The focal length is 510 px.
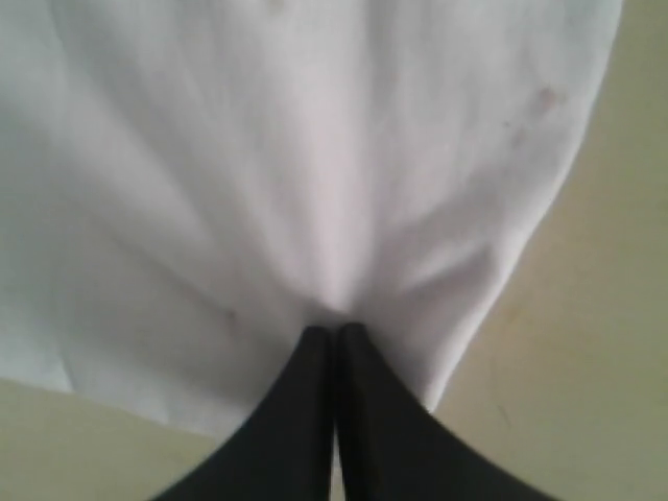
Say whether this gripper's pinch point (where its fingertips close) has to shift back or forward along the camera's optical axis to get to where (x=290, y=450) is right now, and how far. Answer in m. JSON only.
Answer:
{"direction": "back", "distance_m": 0.049}

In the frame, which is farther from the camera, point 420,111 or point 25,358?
point 25,358

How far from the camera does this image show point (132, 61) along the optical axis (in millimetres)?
113

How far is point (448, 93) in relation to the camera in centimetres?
10.7

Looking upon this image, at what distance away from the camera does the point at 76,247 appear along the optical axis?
0.424 ft

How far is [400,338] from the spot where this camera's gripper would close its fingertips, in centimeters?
1.7

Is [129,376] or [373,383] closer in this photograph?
[373,383]

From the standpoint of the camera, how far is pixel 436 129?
109 millimetres

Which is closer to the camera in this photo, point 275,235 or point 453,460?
point 453,460

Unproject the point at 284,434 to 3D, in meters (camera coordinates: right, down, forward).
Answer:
(-0.007, 0.030, 0.075)

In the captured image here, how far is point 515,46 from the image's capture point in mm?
104

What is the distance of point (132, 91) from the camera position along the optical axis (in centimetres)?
11.5

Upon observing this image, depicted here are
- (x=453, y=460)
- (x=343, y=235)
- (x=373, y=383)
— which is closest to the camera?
(x=453, y=460)

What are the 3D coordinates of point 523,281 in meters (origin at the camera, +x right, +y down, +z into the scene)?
(0.043, 0.012, 0.118)

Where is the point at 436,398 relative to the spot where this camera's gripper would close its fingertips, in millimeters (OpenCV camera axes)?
(24, 8, 6)

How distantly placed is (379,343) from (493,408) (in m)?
0.033

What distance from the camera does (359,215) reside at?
4.58 inches

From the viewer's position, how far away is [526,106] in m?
0.106

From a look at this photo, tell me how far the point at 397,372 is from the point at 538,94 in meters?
0.070

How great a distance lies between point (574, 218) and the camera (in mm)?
112

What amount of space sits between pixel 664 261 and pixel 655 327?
0.016 meters

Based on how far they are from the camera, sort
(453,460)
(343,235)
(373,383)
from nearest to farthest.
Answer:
(453,460) < (373,383) < (343,235)

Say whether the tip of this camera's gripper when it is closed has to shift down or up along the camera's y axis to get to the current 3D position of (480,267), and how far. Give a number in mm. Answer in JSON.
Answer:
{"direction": "up", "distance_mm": 25}

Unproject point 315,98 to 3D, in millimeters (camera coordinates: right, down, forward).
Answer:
(-4, -28, 109)

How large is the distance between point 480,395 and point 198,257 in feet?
0.251

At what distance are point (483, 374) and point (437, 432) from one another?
55 mm

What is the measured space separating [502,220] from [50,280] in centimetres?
11.1
